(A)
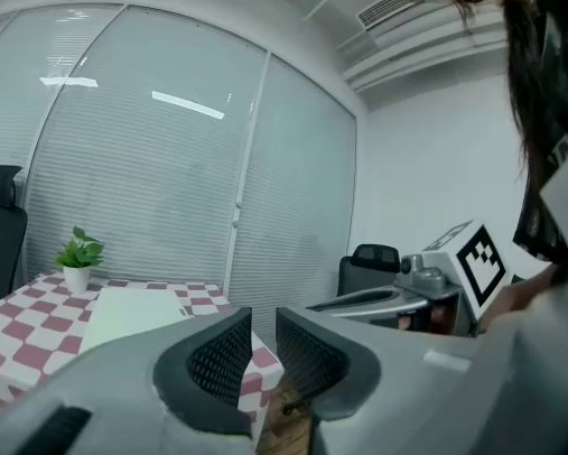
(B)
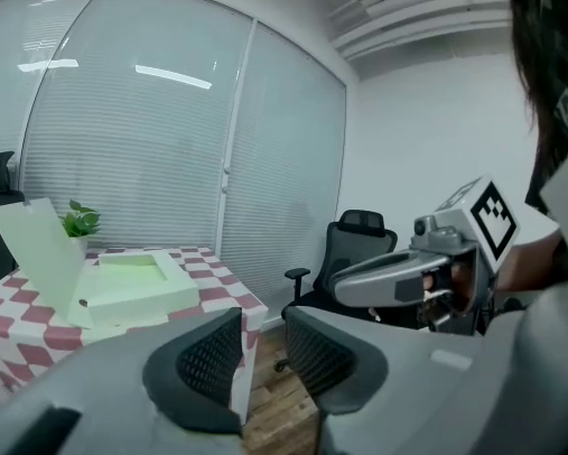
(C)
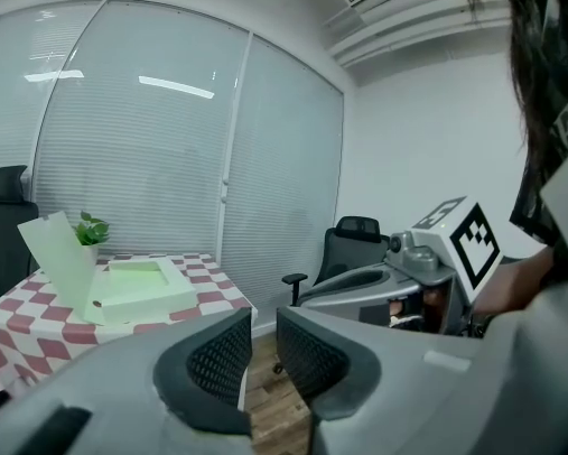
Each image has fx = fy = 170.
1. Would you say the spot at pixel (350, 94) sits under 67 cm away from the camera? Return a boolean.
False
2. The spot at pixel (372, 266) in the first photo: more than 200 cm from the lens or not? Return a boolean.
False
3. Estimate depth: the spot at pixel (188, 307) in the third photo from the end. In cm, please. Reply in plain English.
The depth of the spot at pixel (188, 307) in the third photo from the end is 51.4 cm.
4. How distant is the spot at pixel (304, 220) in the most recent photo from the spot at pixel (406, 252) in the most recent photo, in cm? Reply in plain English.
distance from the spot at pixel (406, 252) in the most recent photo to the spot at pixel (304, 220) in the most recent photo is roughly 124.5 cm
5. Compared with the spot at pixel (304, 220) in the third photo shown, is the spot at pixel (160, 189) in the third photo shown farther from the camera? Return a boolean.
False
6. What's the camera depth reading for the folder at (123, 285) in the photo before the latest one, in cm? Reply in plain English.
Along the camera's viewing axis, the folder at (123, 285) in the photo before the latest one is 33.2 cm out.
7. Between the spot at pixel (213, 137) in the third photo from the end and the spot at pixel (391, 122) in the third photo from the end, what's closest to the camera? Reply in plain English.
Comparing the spot at pixel (213, 137) in the third photo from the end and the spot at pixel (391, 122) in the third photo from the end, the smaller distance from the camera belongs to the spot at pixel (213, 137) in the third photo from the end.
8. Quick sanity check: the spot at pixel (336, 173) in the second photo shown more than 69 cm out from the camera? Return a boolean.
True
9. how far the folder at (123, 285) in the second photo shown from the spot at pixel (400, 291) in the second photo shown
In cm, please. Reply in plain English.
The distance of the folder at (123, 285) in the second photo shown from the spot at pixel (400, 291) in the second photo shown is about 58.0 cm.
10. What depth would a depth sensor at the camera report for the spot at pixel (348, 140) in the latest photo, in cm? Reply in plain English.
The spot at pixel (348, 140) in the latest photo appears at a camera distance of 159.2 cm.
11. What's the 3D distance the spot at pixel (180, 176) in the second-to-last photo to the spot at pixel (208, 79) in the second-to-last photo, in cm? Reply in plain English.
The 3D distance between the spot at pixel (180, 176) in the second-to-last photo and the spot at pixel (208, 79) in the second-to-last photo comes to 58.8 cm.
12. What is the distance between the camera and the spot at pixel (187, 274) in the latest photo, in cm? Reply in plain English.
The camera depth at the spot at pixel (187, 274) in the latest photo is 61.6 cm.
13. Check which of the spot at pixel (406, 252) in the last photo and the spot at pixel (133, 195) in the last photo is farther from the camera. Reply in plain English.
Seen from the camera, of the spot at pixel (406, 252) in the last photo and the spot at pixel (133, 195) in the last photo the further one is the spot at pixel (133, 195) in the last photo.
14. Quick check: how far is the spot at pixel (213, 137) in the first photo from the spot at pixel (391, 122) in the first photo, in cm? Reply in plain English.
A straight line from the spot at pixel (213, 137) in the first photo to the spot at pixel (391, 122) in the first photo would be 181.4 cm long.
